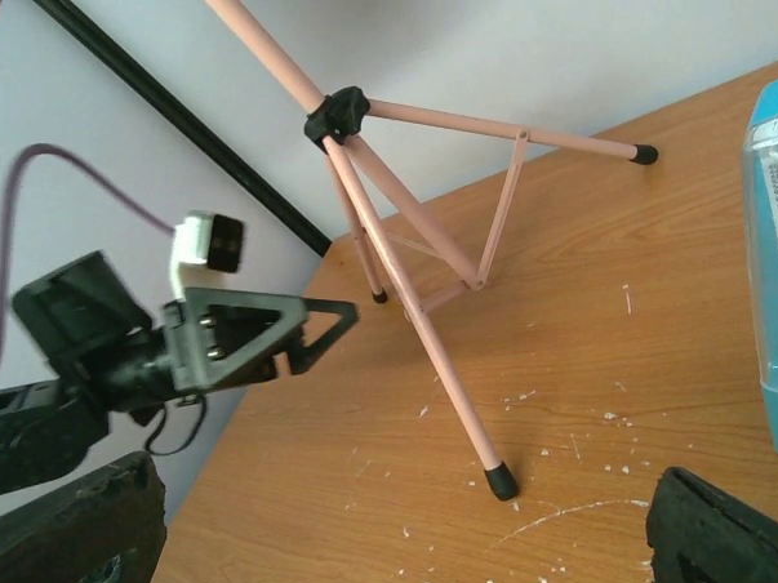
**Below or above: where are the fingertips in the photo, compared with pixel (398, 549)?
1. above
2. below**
1.

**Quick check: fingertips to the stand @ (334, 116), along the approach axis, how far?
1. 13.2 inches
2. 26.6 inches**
1.

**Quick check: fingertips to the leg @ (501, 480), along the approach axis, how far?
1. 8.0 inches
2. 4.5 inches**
1.

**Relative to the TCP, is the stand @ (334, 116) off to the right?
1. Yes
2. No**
2.

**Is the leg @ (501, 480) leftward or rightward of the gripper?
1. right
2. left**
1.

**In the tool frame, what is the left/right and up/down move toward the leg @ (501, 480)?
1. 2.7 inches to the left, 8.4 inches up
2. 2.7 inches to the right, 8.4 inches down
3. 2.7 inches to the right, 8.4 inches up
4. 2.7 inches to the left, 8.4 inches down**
2.

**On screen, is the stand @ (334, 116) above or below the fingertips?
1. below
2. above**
2.

